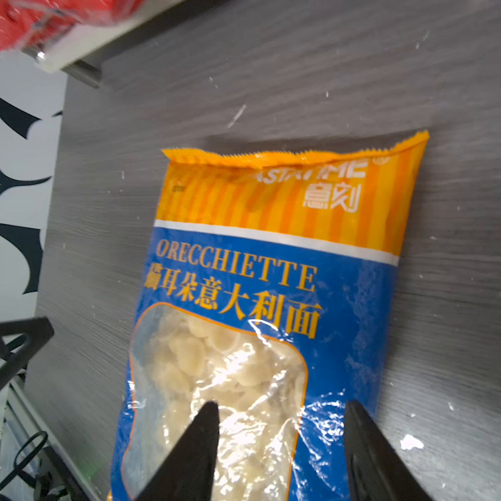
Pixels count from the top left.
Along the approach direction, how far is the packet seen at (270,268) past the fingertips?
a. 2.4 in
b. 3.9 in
a
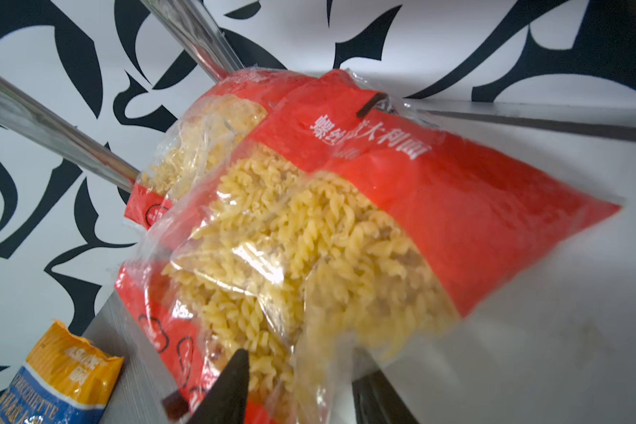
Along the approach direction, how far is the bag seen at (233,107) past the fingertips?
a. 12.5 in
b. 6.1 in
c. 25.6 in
b
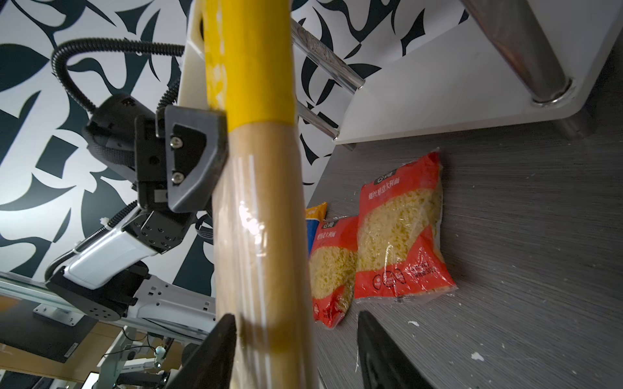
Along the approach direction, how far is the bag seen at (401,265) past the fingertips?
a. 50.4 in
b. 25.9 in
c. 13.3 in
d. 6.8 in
d
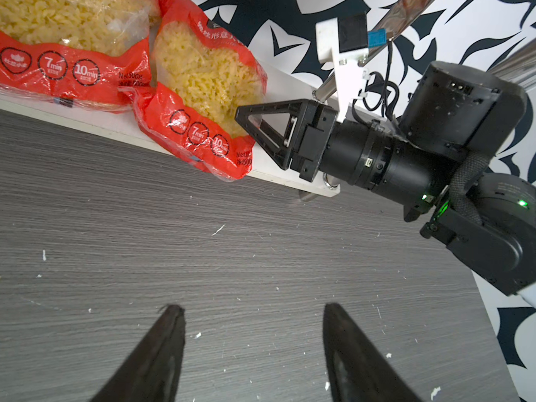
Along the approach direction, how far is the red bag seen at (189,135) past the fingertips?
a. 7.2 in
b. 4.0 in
a
